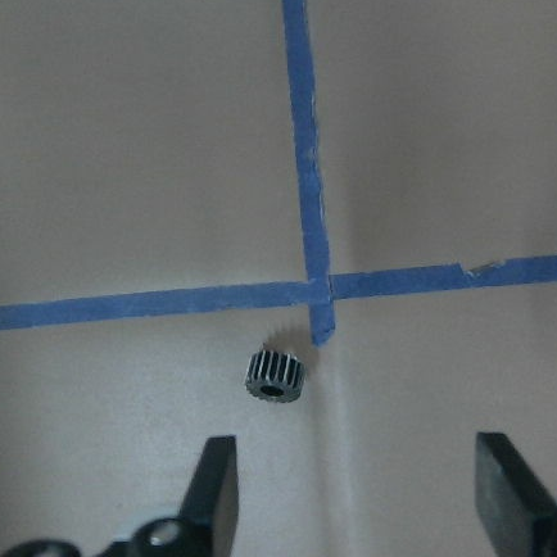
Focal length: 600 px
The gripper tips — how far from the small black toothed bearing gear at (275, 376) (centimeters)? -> 7.2 cm
